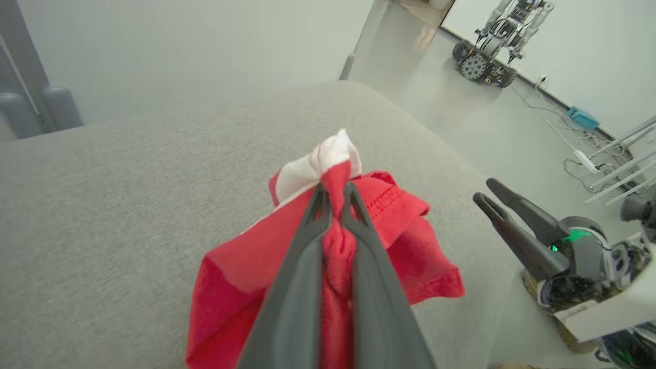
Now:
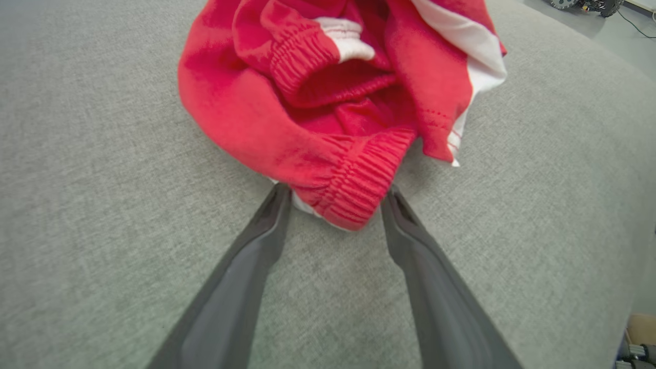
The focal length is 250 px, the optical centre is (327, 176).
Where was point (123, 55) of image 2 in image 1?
[122, 281]
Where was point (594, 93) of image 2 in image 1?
[463, 249]
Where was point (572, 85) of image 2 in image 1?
[448, 245]
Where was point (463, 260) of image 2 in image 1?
out of view
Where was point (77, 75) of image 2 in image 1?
[87, 314]
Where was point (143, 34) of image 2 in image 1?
[133, 246]
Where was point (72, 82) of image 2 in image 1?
[85, 325]
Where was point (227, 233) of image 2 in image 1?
out of view
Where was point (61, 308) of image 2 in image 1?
out of view
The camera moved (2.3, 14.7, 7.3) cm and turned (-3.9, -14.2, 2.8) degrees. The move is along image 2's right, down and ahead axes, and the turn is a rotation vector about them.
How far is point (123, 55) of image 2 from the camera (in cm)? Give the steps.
Same point in image 1: (122, 281)
Lens distortion: too large to triangulate
Estimated depth ≈ 14.6 cm
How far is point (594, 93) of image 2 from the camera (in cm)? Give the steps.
Same point in image 1: (463, 249)
Lens distortion: too large to triangulate
Estimated depth ≈ 22.1 cm
